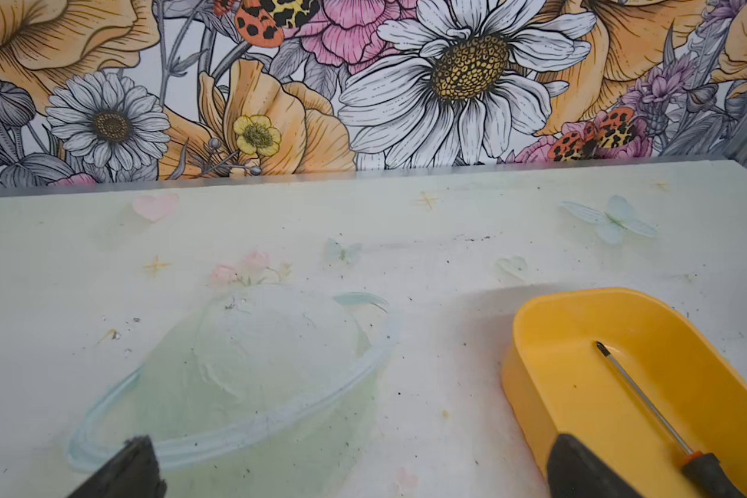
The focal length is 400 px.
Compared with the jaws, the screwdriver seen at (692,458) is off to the right.
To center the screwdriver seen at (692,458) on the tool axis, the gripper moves 0.26 meters to the right and 0.19 meters down.
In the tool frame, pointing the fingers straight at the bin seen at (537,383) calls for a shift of 0.13 meters to the right and 0.13 meters down.
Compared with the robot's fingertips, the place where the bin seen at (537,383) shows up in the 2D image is higher.
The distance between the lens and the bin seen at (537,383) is 0.28 meters.
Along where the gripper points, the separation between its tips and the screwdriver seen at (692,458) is 0.14 meters.
